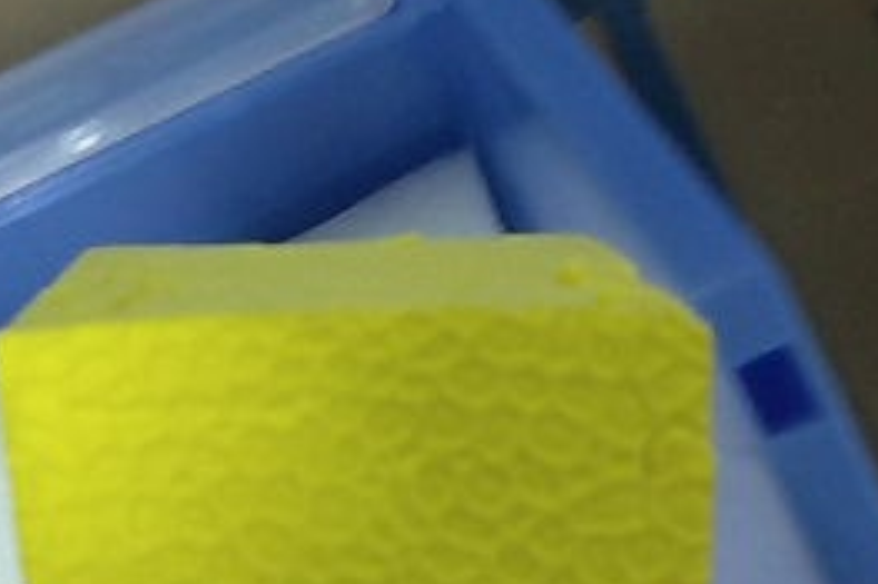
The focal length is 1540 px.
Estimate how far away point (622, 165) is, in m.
0.223
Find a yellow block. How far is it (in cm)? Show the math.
Position in the image: (378, 555)
Edge pixels: (21, 580), (712, 580)
Size in the image = 712 - 21 = 691 px
True size ≈ 5.6 cm
Depth = focal length × true size / size in the image = 1540 × 5.6 / 691 = 12.5 cm
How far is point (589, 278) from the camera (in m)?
0.133
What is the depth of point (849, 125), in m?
0.335
